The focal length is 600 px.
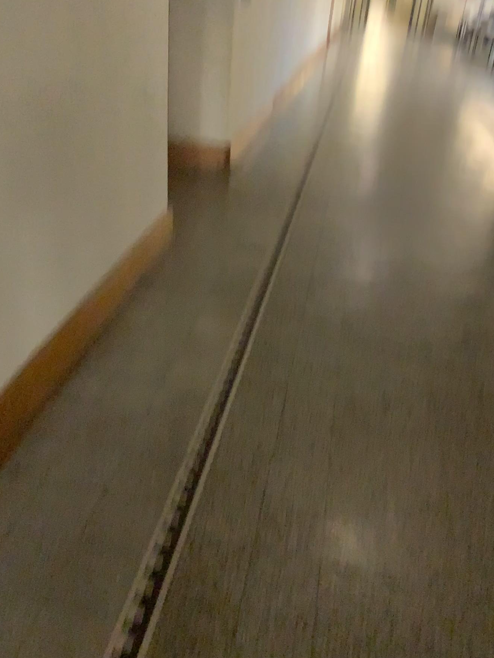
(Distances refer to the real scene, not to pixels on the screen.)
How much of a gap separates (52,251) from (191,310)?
894 mm

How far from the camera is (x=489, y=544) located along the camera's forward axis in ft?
6.02

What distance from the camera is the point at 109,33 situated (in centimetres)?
235

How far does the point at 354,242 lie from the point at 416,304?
751mm

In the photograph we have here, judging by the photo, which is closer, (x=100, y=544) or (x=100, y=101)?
(x=100, y=544)

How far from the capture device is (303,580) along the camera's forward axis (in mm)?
1683

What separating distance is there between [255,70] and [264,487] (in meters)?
3.92

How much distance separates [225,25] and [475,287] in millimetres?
2788

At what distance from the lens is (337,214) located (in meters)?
4.06

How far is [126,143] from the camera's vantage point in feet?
9.03

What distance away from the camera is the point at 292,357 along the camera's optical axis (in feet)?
8.65

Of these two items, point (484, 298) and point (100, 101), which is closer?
point (100, 101)

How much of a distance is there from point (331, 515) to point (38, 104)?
160 centimetres

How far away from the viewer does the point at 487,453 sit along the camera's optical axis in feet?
7.17

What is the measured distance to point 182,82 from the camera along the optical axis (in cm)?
471

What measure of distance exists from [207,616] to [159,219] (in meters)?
2.25

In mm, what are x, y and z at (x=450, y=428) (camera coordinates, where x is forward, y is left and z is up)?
(2298, -783, -383)

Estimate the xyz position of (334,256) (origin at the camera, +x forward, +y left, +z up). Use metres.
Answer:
(3.57, -0.53, 0.43)

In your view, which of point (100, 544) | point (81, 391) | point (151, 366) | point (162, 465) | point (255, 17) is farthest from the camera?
point (255, 17)

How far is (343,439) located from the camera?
220 cm

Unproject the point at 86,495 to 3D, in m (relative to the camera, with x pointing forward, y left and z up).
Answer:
(1.88, 0.50, -0.52)

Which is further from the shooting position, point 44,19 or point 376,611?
point 44,19

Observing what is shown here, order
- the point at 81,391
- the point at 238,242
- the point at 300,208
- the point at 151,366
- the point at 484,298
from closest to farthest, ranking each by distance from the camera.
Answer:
the point at 81,391
the point at 151,366
the point at 484,298
the point at 238,242
the point at 300,208
